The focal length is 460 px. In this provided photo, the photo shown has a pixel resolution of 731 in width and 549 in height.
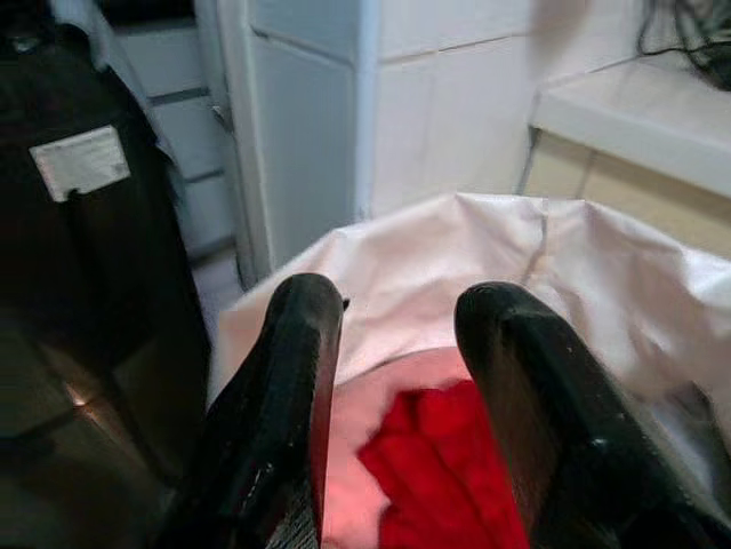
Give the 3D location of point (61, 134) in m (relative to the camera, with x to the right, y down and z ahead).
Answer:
(-0.236, -0.105, 0.359)

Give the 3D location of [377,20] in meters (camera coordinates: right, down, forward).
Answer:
(0.007, -0.141, 0.261)

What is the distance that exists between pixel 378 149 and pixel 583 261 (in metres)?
0.171

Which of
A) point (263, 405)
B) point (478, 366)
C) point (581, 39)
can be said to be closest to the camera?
point (263, 405)

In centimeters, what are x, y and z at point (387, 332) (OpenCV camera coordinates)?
(1.7, 4.7, 35.3)

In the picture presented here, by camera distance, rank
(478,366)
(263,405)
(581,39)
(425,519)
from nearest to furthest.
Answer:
(263,405)
(478,366)
(425,519)
(581,39)

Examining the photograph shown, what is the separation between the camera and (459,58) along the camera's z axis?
0.309m

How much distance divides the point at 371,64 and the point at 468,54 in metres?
0.080

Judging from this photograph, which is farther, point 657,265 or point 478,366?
point 657,265

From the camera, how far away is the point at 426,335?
375mm

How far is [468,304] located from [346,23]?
9.39 inches

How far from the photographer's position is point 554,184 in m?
0.462

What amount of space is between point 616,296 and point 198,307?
43.6 centimetres

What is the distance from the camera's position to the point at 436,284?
13.72 inches

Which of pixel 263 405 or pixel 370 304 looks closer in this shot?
pixel 263 405

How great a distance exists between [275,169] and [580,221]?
25.0 centimetres

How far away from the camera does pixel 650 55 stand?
480mm

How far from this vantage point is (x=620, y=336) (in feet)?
1.134

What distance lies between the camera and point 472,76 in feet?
1.067

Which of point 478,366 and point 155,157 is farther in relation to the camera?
point 155,157

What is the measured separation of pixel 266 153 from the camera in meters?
0.406

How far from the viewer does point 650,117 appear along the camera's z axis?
40.8 cm

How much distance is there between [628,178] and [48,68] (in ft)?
1.547
